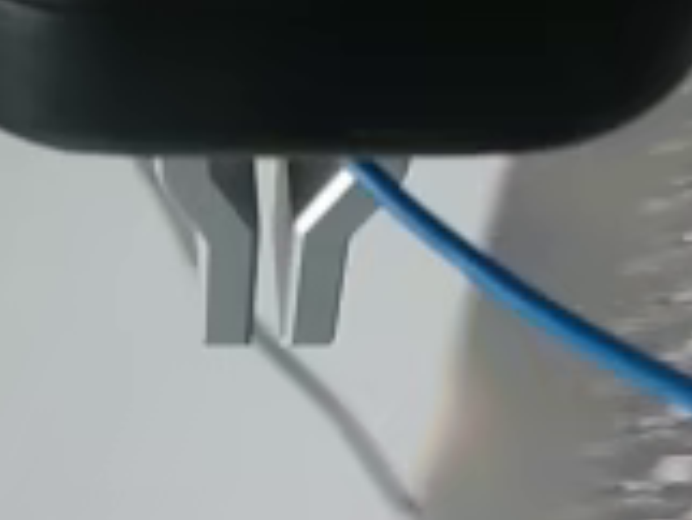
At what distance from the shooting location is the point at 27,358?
1246mm

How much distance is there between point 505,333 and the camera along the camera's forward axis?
42.9 centimetres

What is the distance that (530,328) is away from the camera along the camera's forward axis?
1.403 ft

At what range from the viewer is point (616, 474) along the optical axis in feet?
1.335

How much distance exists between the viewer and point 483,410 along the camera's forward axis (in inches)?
16.66

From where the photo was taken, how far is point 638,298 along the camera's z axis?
42.1cm

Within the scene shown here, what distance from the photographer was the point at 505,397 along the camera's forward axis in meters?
0.423

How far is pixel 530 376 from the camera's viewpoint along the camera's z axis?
42.2 cm

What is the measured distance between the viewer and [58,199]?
1.284m
